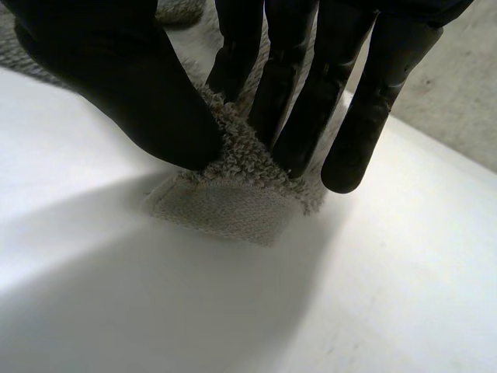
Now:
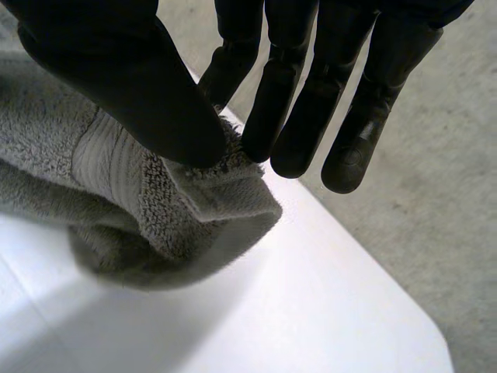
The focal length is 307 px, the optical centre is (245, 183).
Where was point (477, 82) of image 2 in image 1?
out of view
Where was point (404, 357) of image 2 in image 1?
out of view
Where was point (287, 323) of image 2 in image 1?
out of view
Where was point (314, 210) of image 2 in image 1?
[451, 154]
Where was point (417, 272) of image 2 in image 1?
out of view
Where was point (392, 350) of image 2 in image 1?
out of view
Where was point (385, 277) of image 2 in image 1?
out of view
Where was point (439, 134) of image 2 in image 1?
out of view
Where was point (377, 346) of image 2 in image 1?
out of view
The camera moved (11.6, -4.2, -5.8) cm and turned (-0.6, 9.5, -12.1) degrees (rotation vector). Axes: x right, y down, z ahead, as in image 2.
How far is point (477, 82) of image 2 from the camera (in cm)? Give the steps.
Same point in image 1: out of view, so can't triangulate
Depth by eye ≈ 49.7 cm
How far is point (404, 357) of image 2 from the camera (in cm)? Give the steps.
Same point in image 1: out of view, so can't triangulate
Depth by eye ≈ 41.8 cm
